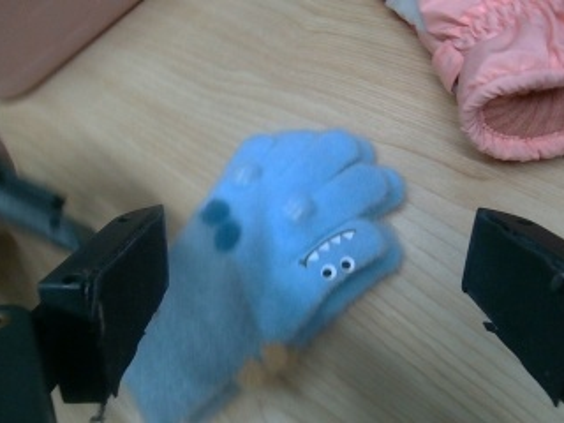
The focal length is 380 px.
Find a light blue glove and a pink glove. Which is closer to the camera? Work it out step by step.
Light blue glove: at (284, 247), depth ~ 15.7 cm
Pink glove: at (541, 62), depth ~ 13.2 cm
Depths: 13.2 < 15.7
Answer: pink glove
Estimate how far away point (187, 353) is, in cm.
14.2
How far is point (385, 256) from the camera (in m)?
0.153
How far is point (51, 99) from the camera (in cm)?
27.7
